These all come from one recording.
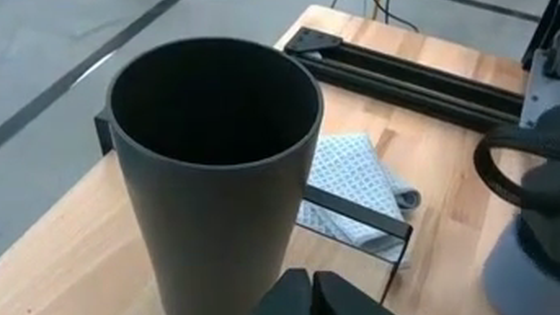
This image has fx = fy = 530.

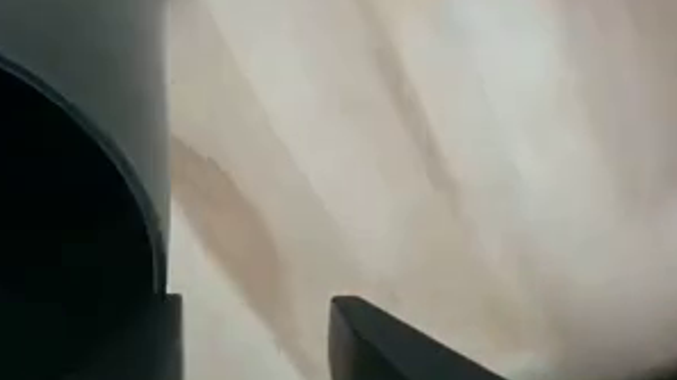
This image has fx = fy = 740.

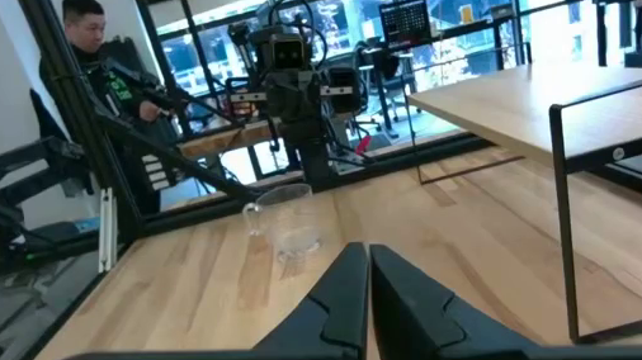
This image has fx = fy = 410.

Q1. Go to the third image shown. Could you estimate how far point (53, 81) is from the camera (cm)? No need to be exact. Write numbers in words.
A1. sixty-seven centimetres

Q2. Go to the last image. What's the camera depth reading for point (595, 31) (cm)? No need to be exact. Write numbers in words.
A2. three hundred forty-seven centimetres

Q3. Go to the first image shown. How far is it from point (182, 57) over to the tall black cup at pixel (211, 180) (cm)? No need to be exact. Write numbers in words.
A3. six centimetres

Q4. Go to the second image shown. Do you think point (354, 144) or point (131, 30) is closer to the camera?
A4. point (131, 30)

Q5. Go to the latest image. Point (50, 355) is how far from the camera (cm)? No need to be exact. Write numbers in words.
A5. forty-six centimetres

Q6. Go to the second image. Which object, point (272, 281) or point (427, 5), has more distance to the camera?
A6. point (272, 281)

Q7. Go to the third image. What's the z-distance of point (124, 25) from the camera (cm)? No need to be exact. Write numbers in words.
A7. three hundred thirty-seven centimetres

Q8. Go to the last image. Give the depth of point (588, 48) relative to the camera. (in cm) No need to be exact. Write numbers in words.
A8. three hundred fifty-two centimetres

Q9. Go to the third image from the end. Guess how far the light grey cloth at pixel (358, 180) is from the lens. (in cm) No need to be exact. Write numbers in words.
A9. fifty centimetres

